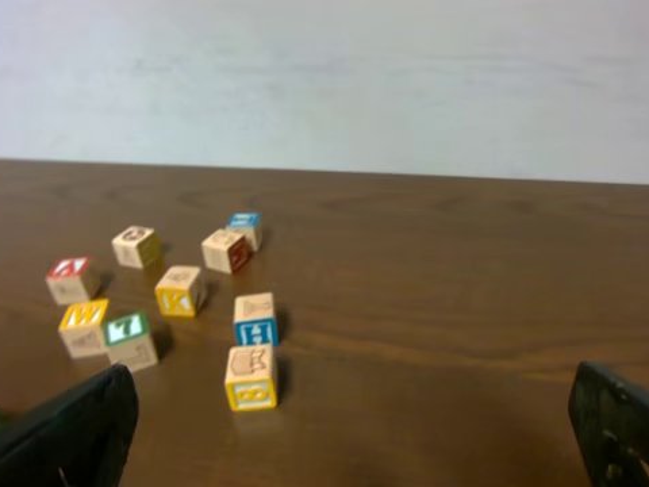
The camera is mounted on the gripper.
Query: Is the blue-marked white block at (256, 321) more distant from the camera than 14 cm? Answer yes or no.
Result: yes
Query: Determine whether the yellow block at (83, 319) is located at a distance greater than 70 cm from the camera. Answer yes or no.
Result: no
Query: Of the two, point (555, 326) and point (93, 463), which is closest to the camera? Reply in plain English.
Result: Point (93, 463) is nearer the lens.
Query: Tell me how far into the scene point (491, 99) sits, measured from the camera. Roughly is fine. Reply in plain English.
Result: Maybe 50 cm.
Query: How far would I have to move to get from the yellow block at (83, 319) to the blue-marked white block at (256, 321) in a straight line? Roughly is fine. Reply in plain English.
Result: They're about 13 cm apart.
